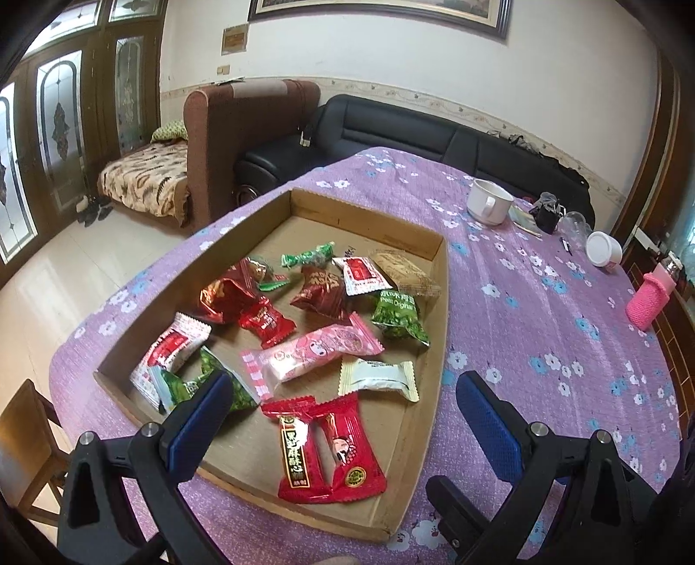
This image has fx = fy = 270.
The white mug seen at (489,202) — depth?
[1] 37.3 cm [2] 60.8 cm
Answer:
1
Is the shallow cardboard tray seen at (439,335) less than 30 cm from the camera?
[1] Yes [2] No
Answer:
1
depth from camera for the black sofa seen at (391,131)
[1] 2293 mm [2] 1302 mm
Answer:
2
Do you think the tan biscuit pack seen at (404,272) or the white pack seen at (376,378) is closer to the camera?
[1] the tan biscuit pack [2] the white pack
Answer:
2
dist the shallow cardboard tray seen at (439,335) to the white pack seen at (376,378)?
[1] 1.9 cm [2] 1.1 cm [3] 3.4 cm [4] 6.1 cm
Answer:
4
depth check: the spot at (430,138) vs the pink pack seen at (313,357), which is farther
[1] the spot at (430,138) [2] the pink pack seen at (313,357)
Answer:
1
